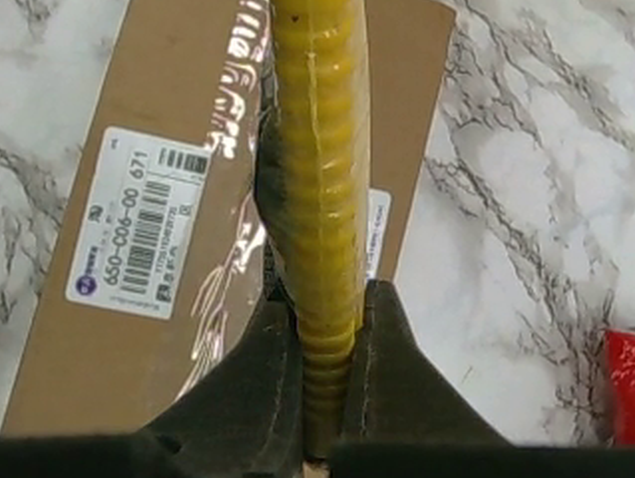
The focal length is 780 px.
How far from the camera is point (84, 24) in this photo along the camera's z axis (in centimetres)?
42.7

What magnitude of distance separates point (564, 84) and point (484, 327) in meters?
0.158

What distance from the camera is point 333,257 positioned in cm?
9.5

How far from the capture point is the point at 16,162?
42.3 cm

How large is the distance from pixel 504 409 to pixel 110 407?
23.9cm

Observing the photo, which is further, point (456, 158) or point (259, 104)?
point (456, 158)

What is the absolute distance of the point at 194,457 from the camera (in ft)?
0.241

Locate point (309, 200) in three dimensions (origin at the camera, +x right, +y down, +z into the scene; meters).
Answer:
(-0.001, -0.004, 0.088)

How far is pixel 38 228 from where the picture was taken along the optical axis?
16.74 inches

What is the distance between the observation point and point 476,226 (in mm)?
464

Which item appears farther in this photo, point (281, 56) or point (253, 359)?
point (253, 359)

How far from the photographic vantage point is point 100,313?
33.9 cm

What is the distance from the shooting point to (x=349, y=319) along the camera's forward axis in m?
0.107

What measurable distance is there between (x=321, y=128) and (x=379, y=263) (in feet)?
0.919

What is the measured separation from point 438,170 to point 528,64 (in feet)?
0.289

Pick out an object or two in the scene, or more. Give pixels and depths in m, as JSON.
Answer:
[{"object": "yellow utility knife", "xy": [311, 70], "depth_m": 0.075}]

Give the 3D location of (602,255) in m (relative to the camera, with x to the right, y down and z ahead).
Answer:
(0.178, 0.011, 0.478)

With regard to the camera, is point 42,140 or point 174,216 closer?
point 174,216
